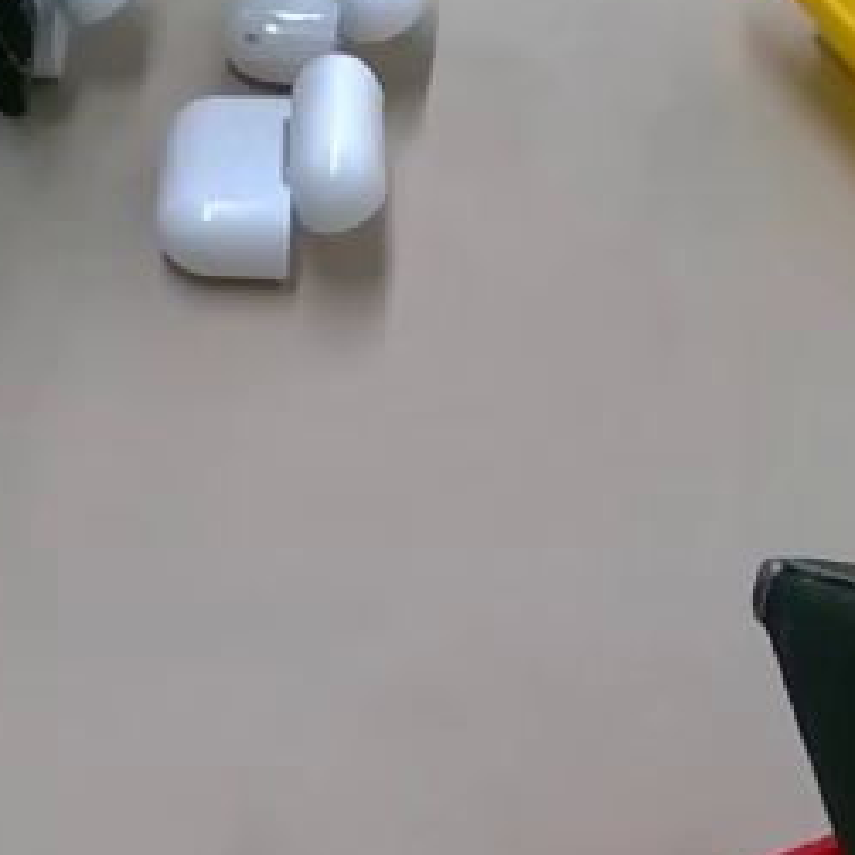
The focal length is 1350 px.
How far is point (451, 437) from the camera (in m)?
0.28
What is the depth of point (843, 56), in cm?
32.4
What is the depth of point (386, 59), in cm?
35.6
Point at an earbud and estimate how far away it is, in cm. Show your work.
Location: (257, 168)
Edges: (159, 216), (382, 140)
Apparent size = √((382 - 159)² + (216 - 140)²) = 236 px
True size ≈ 5.1 cm
Distance from the camera = focal length × true size / apparent size = 1350 × 5.1 / 236 = 29.2 cm
